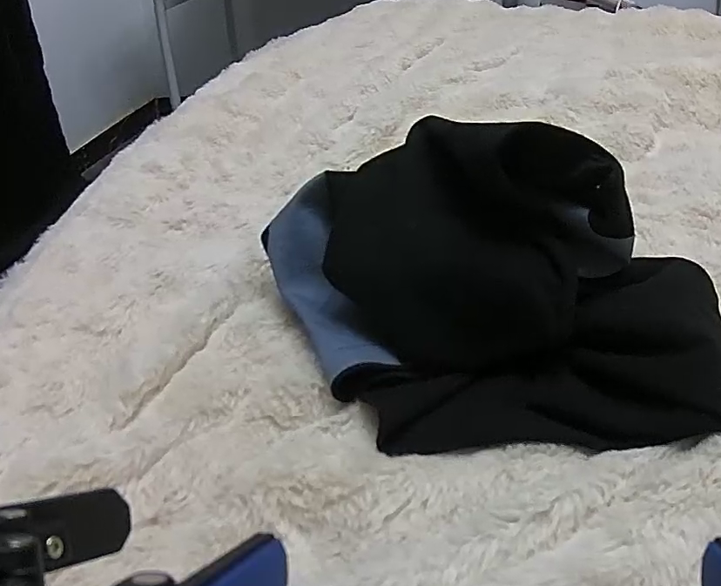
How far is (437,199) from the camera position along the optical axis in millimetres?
358

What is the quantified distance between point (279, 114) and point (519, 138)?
385 millimetres

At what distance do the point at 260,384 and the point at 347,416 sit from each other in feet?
0.189

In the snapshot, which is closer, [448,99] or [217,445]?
[217,445]

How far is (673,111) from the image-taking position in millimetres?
540

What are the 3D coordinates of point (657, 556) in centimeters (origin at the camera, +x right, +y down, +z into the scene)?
(11.1, 10.0, 21.2)

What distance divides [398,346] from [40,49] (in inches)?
70.47

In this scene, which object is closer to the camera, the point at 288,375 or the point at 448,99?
the point at 288,375

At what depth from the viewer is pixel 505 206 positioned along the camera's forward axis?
0.327 metres

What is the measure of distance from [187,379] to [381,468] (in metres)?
0.135

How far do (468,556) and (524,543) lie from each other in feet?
0.076

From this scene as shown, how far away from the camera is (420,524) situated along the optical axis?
0.255 m

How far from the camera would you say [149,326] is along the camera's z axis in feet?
1.325

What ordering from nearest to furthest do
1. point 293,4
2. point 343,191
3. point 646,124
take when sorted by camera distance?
point 343,191 → point 646,124 → point 293,4

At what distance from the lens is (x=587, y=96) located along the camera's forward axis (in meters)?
0.575

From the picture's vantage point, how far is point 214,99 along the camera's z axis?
2.235ft

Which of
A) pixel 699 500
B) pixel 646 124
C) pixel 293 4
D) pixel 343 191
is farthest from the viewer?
pixel 293 4

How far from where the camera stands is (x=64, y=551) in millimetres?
152

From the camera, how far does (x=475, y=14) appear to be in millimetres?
949

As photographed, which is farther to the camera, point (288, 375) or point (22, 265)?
point (22, 265)

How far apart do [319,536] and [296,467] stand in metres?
0.044

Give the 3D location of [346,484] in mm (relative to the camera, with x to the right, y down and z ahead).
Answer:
(-8, 85, 282)

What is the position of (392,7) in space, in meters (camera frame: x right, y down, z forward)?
(0.033, -0.466, 0.985)
